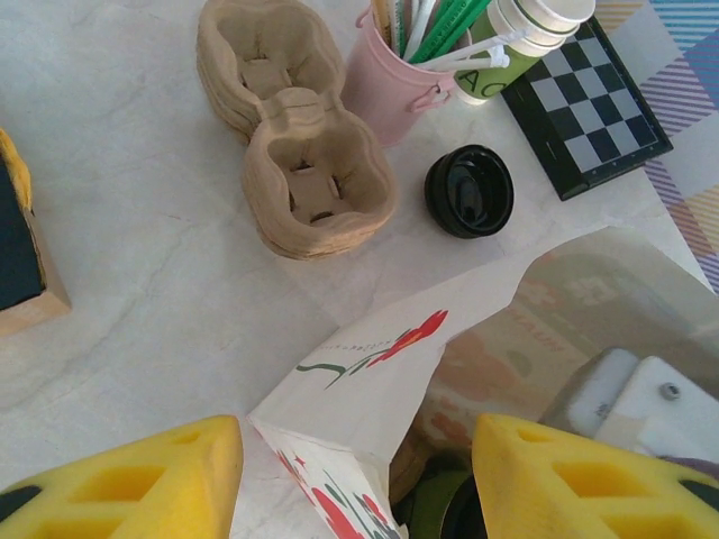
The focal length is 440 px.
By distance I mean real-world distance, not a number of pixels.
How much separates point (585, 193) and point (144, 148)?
49.8 cm

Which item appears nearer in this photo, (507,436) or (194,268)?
(507,436)

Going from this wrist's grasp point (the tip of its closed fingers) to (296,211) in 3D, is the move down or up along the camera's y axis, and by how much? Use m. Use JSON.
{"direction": "up", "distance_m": 0.082}

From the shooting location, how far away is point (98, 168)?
35.6 cm

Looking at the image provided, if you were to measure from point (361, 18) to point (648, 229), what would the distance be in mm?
452

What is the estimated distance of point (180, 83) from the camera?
402 millimetres

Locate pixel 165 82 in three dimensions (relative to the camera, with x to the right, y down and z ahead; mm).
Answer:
(-170, -171, 397)

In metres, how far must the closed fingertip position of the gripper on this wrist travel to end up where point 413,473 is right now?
0.27

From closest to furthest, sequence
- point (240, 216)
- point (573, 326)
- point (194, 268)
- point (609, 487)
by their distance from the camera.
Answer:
point (609, 487)
point (573, 326)
point (194, 268)
point (240, 216)

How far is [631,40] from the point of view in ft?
2.04

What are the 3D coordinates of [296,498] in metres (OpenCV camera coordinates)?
(-0.044, 0.174, 0.336)

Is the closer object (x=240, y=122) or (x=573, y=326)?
(x=573, y=326)

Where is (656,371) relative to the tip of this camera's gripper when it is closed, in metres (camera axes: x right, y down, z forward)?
(0.100, -0.002, 0.053)

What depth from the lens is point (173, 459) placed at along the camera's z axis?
0.07 metres

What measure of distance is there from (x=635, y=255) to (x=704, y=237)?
2.065 feet

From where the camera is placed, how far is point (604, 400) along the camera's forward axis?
0.458 feet

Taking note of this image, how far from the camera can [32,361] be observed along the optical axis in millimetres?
304

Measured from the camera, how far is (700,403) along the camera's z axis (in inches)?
5.53

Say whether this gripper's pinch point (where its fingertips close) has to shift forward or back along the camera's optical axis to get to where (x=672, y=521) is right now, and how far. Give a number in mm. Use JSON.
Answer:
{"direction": "back", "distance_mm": 36}

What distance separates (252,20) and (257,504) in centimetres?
37.8

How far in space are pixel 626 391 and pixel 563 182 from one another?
0.43 meters

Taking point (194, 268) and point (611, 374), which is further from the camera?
point (194, 268)

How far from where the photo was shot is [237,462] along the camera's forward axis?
0.301ft

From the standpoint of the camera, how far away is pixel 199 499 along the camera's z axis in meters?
0.07

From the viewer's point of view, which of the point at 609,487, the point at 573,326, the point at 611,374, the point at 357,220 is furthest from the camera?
the point at 357,220

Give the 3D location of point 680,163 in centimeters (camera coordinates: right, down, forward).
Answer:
(46.6, -15.3, 62.2)

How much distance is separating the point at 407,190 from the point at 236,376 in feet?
0.81
